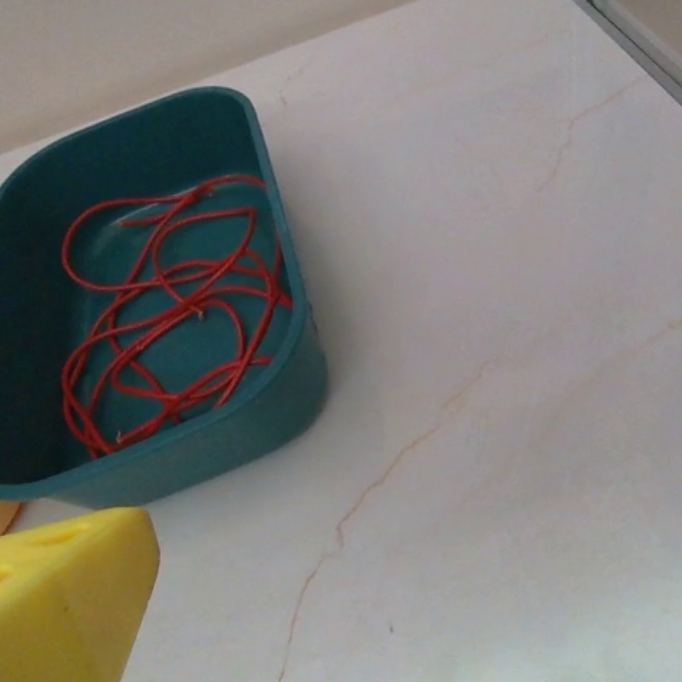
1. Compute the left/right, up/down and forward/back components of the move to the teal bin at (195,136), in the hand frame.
0.156 m to the left, 0.025 m up, 0.316 m forward.
